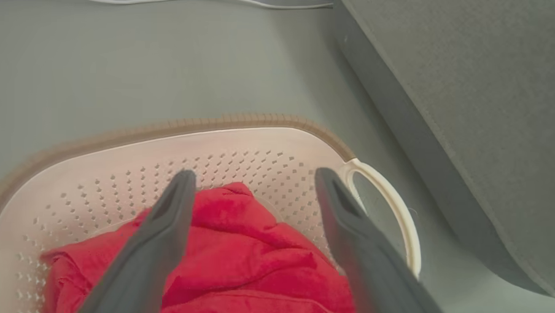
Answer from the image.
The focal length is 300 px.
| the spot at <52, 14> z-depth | 418 mm |
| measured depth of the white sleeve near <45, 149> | not in the image |
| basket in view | YES |
